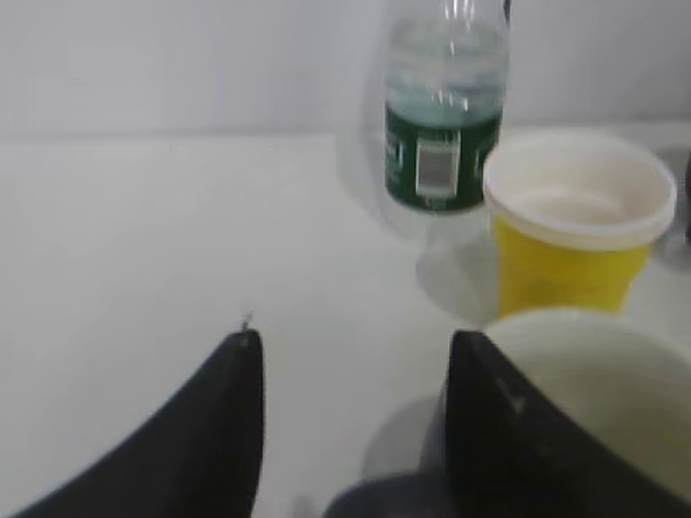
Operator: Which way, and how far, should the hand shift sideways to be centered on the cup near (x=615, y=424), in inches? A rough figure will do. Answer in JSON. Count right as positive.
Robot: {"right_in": 3}
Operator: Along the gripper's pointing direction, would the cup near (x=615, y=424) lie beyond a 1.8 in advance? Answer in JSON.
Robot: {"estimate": true}
